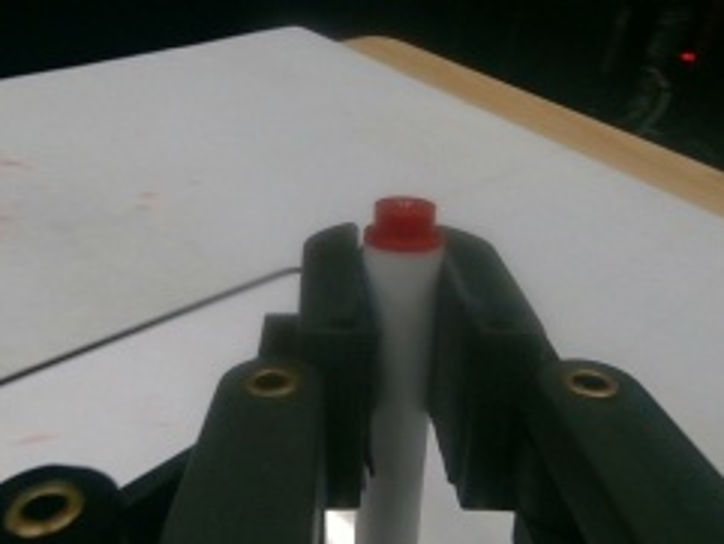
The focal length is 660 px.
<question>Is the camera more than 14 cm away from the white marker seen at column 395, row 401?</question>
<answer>No</answer>
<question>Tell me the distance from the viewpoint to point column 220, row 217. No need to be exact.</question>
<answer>30 cm</answer>
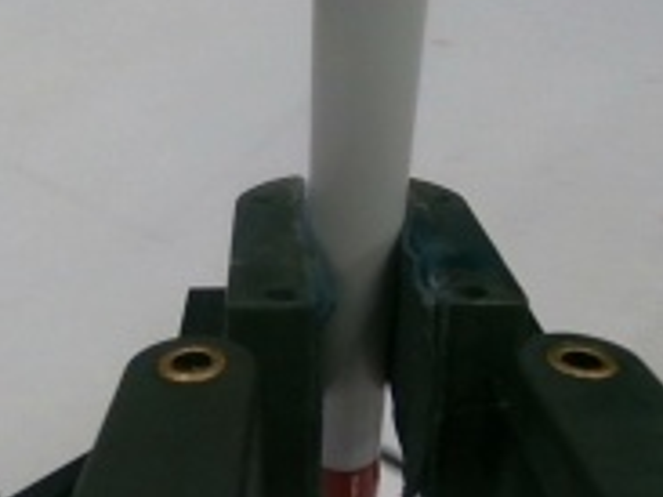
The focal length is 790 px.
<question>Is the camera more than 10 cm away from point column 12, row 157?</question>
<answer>Yes</answer>
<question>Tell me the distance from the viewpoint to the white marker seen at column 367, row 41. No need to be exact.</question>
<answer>7 cm</answer>
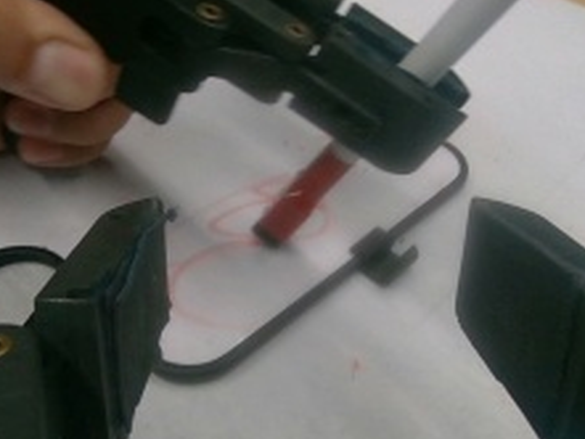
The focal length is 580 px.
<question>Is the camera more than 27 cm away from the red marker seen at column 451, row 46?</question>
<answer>No</answer>
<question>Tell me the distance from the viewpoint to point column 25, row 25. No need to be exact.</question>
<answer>13 cm</answer>
